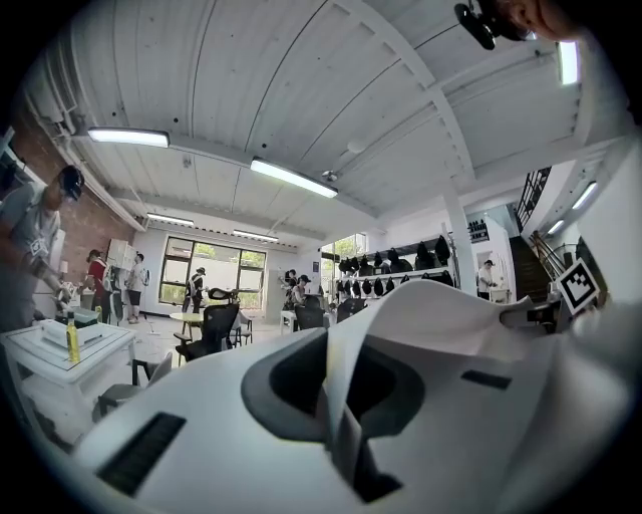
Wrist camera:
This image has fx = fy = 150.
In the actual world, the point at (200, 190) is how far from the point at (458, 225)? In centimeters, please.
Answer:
approx 435.3cm
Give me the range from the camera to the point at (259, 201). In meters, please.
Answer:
Maybe 2.761m.
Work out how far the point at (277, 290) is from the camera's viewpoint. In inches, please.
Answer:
It's 180.6in away.
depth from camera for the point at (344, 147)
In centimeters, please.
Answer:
Somewhere near 161.6cm.
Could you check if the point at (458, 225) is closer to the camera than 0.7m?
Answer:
no
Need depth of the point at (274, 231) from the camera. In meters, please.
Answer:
3.756m from the camera.
